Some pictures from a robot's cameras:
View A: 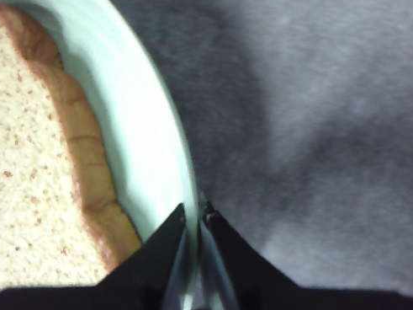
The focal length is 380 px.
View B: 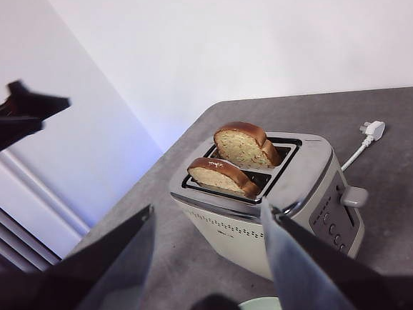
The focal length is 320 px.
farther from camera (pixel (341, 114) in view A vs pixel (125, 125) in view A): pixel (125, 125) in view A
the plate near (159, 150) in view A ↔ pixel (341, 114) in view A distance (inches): 2.6
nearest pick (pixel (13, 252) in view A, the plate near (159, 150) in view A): plate near (159, 150) in view A
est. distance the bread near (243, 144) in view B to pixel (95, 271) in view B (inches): 15.6
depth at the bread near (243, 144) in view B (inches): 18.3
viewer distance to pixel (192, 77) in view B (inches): 45.6
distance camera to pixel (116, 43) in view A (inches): 5.5
